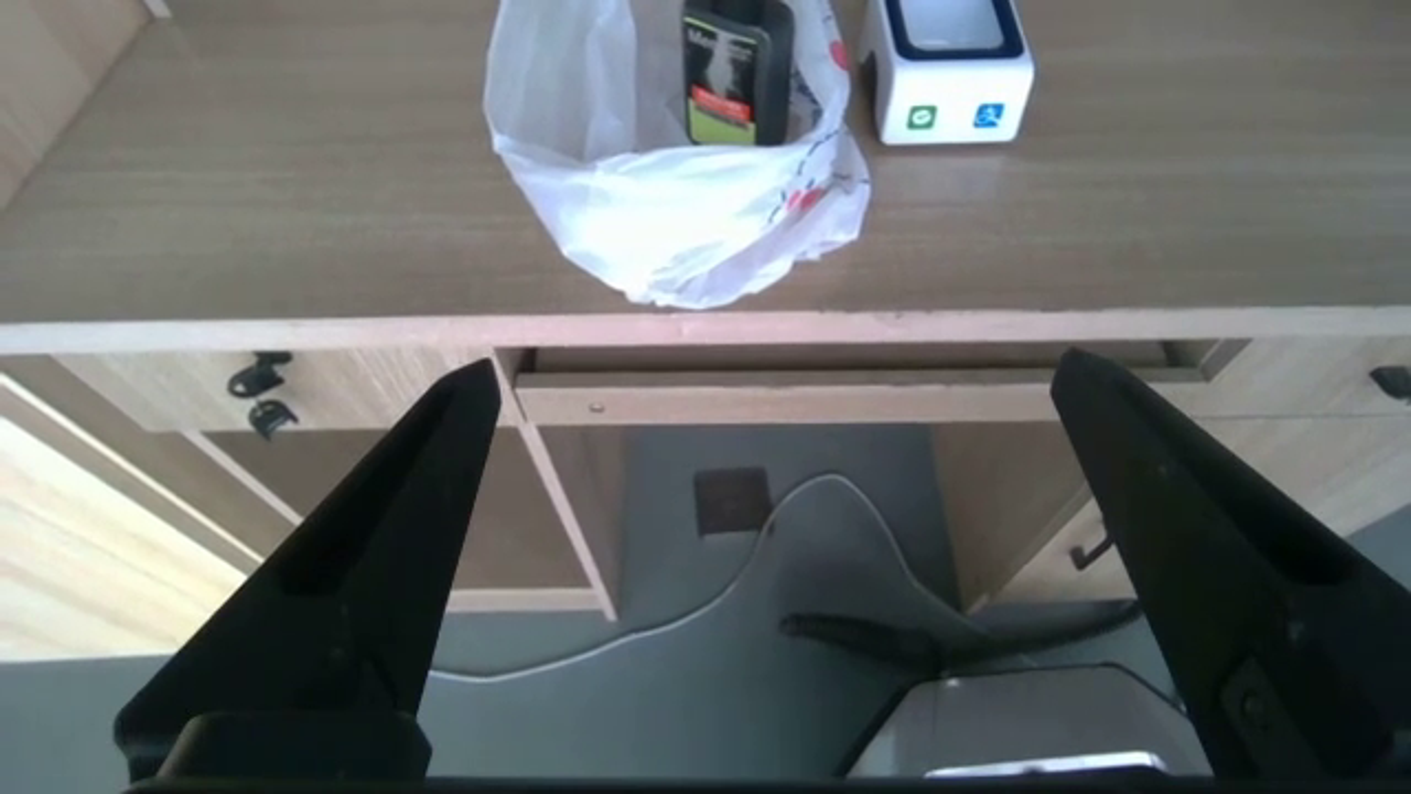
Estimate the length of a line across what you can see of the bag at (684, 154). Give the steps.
Actual size ≈ 21.4 cm
Endpoints: (501, 154), (860, 154)
Apparent size = 860 - 501 = 359 px
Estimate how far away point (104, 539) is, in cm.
65.7
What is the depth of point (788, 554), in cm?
105.9
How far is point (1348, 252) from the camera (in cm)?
43.6
